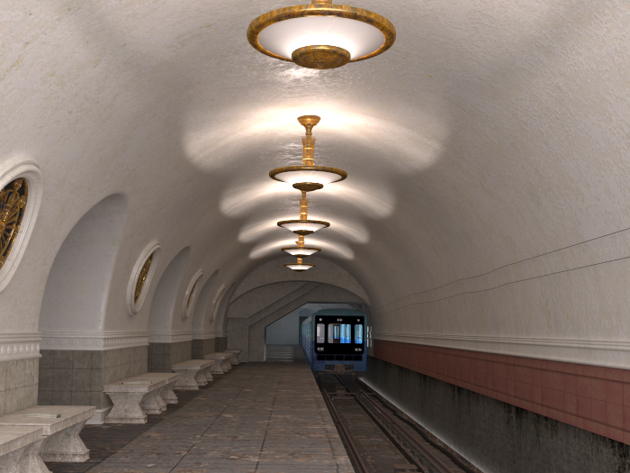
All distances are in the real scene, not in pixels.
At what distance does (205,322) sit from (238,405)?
986cm

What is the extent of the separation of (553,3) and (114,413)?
776 cm

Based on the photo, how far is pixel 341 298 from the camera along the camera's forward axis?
31.8 m

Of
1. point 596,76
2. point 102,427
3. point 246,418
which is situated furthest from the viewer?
point 246,418

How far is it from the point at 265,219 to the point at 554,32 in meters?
13.2

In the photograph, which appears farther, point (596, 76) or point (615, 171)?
point (615, 171)

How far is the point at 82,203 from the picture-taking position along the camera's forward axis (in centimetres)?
826

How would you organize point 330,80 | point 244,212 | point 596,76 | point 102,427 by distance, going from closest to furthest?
1. point 596,76
2. point 330,80
3. point 102,427
4. point 244,212

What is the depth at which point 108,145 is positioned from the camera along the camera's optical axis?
7.89 m

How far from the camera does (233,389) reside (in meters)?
16.8

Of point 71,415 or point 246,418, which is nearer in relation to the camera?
point 71,415

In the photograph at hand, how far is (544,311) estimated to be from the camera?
953cm

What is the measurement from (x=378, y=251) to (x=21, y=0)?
15.8 m

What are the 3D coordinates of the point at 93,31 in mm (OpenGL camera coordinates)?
(-1610, 1480, -5833)

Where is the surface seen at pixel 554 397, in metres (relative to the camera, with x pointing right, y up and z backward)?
(2.77, -1.86, -9.19)

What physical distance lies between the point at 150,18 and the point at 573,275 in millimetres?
5009

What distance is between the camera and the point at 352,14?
5.01 meters

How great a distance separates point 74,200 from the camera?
7988mm

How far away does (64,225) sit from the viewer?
8.05 metres

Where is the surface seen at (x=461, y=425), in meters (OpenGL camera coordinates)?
(2.71, -3.50, -14.69)

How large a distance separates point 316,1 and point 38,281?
13.5 feet

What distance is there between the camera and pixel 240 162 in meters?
12.1

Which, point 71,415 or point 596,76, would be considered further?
point 71,415
